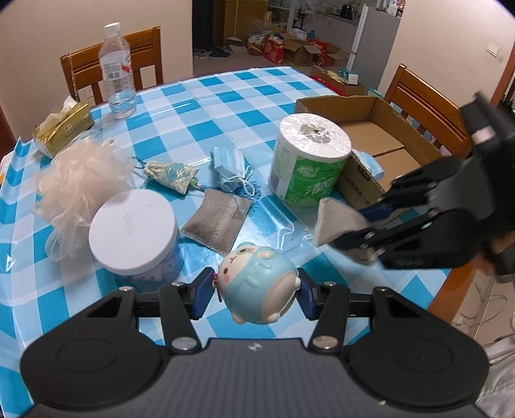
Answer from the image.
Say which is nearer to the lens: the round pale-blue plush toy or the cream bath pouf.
round pale-blue plush toy
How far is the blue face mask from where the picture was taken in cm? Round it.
33
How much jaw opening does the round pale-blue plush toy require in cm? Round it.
4
